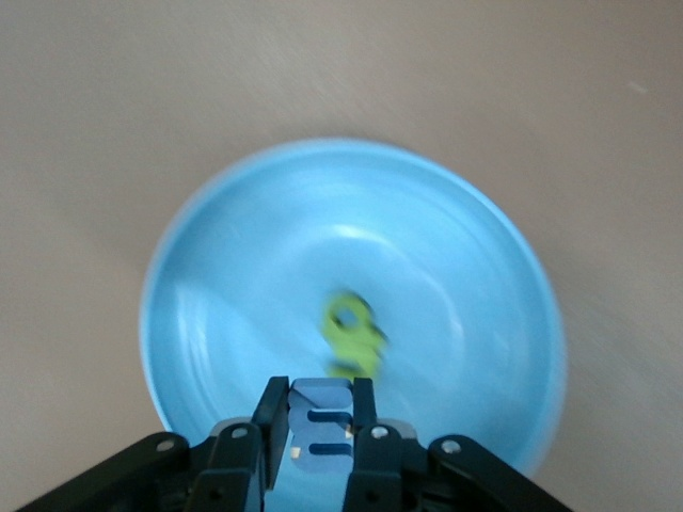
> How far off is the green letter at x=353, y=333 from whoever took this picture? Use inches.
Approximately 8.2 inches
> In this image, is the surface at x=133, y=200 over 12 inches away from the camera? Yes or no?
No
> Answer this for the image: the surface at x=542, y=137 closer to the camera than the surface at x=260, y=379? Yes or no?
Yes
> Who's closer to the camera, the surface at x=193, y=244 or the surface at x=38, y=278?
The surface at x=193, y=244
> From this vantage point, how far off is the surface at x=571, y=458? Use inches.
Approximately 8.3 inches
> How far is the surface at x=481, y=437 from me, looking through this camera? Use inches.
Approximately 7.9 inches
> Distance of the surface at x=542, y=137 relative to the green letter at x=353, y=333? Use inches.
Approximately 5.1 inches
> How long would a straight line from the surface at x=260, y=379 to the surface at x=193, y=244 be? Use inches.
Approximately 3.2 inches
